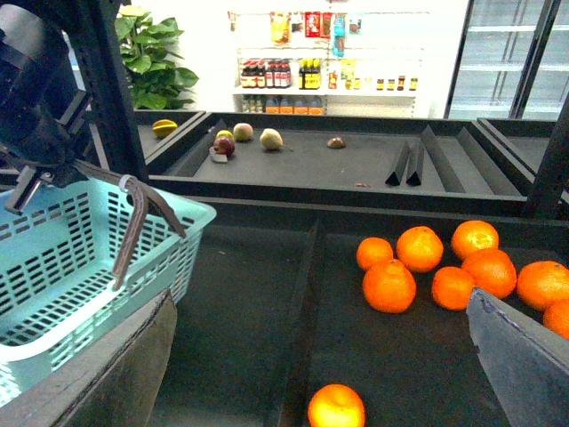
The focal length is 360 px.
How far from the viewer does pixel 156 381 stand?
0.290 feet

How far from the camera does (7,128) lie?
30.9 cm

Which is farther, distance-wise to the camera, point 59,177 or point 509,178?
point 509,178

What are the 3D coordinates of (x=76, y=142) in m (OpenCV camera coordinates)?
(-0.252, -0.090, 0.423)

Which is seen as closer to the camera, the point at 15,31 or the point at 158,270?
the point at 15,31

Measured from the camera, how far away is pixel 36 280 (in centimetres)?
62.0

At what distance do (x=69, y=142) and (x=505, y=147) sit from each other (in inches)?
48.47

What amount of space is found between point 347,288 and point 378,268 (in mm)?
88

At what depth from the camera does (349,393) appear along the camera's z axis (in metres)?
0.471

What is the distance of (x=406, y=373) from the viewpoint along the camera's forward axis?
21.51 inches

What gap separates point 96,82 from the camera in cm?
73.5

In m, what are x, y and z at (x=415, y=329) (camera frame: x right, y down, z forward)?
(0.228, 0.195, 0.614)

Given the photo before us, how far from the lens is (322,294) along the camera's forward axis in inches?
27.62

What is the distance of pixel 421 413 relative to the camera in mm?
491

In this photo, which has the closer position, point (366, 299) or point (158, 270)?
point (158, 270)

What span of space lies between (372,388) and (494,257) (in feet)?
1.103
